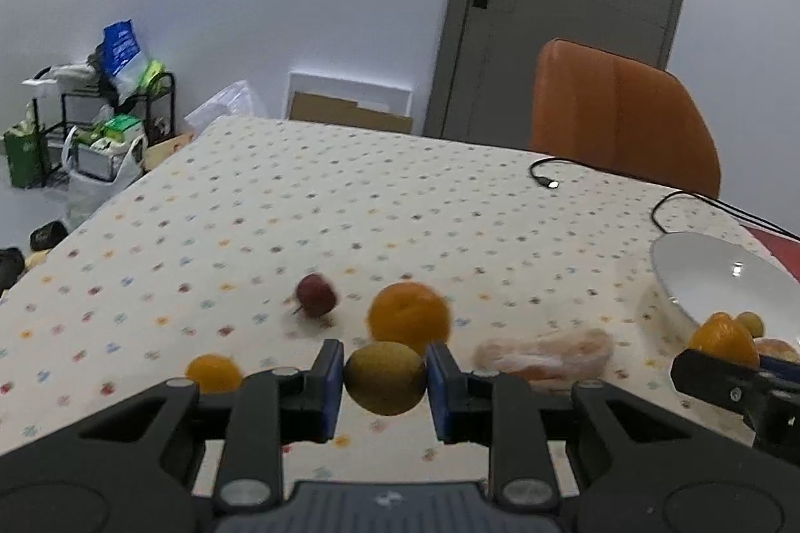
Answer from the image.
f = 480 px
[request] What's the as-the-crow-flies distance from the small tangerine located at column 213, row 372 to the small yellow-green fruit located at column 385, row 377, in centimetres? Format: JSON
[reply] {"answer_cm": 10.1}
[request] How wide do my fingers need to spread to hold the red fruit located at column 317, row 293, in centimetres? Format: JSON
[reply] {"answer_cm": 2.4}
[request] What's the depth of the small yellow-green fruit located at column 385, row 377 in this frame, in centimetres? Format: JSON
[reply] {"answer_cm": 13.1}
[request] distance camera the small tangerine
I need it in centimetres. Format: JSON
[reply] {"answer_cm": 19.5}
